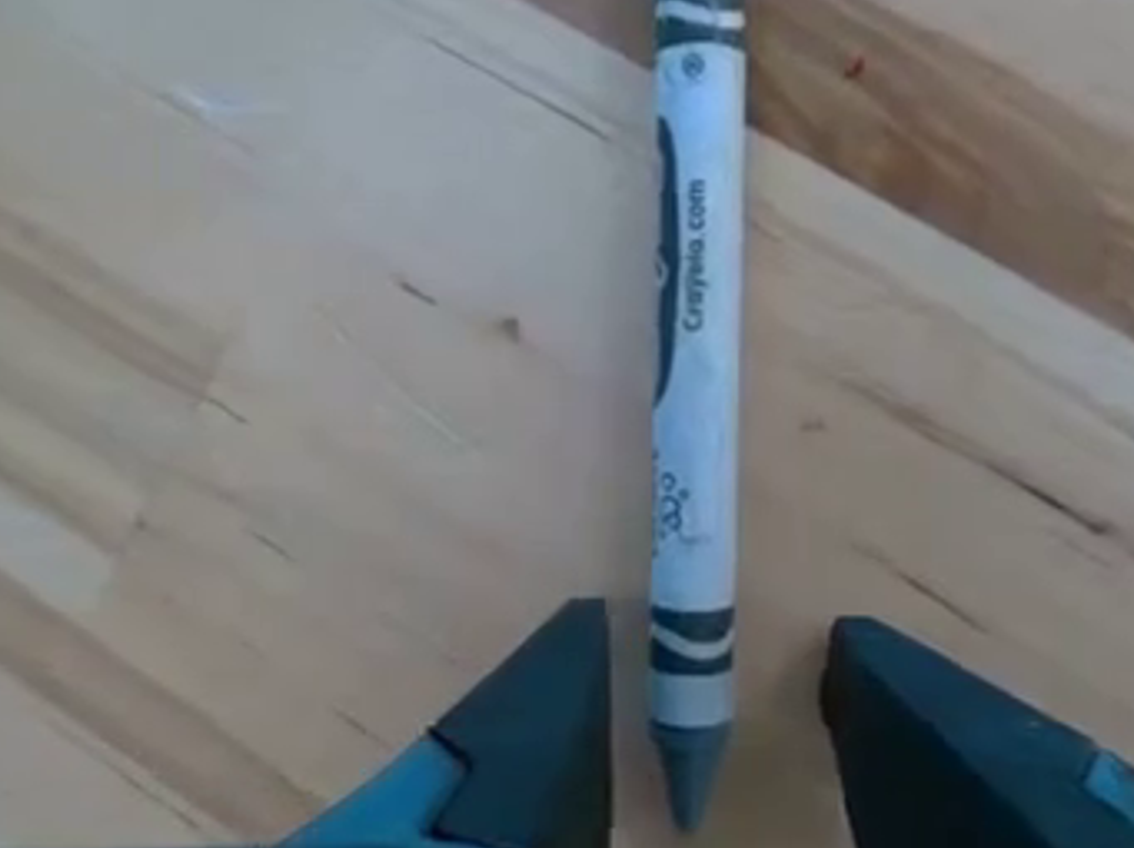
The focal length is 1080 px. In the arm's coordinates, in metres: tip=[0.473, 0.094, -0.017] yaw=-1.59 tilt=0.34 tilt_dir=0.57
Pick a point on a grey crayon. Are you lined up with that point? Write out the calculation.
Grey crayon: at (693, 337)
Going straight down, the gripper lands at: (758, 654)
Offset right in the picture ≈ -0.004 m
Offset up in the picture ≈ 0.031 m
Picture right, in the arm's axes = (cos(yaw), sin(yaw)) = (cos(-1.59), sin(-1.59)) = (-0.019, -1.000)
Picture up, in the arm's axes = (-sin(yaw), cos(yaw)) = (1.000, -0.019)
Move = offset right × picture right + offset up × picture up = -0.004 × (-0.019, -1.000) + 0.031 × (1.000, -0.019) = (0.031, 0.003) m
New position = tip + move = (0.473, 0.094) + (0.031, 0.003) = (0.504, 0.097) m
Distance to move = √(0.031² + 0.003²) = 0.031 m
Lined up (within 0.02 m)? 0.031 ≥ 0.02, so no
